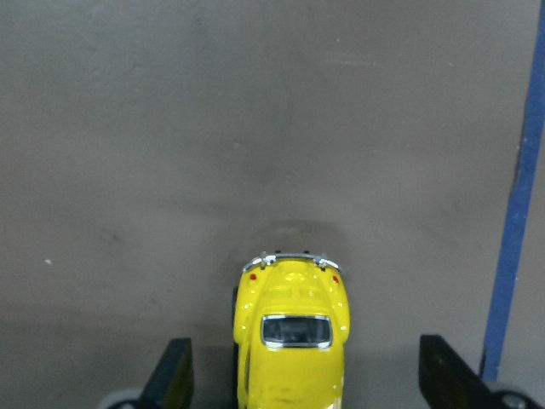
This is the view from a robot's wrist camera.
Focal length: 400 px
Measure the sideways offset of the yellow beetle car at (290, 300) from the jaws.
Left: 0.6 centimetres
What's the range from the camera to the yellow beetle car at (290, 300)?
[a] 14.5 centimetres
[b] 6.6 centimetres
[a] 14.5 centimetres
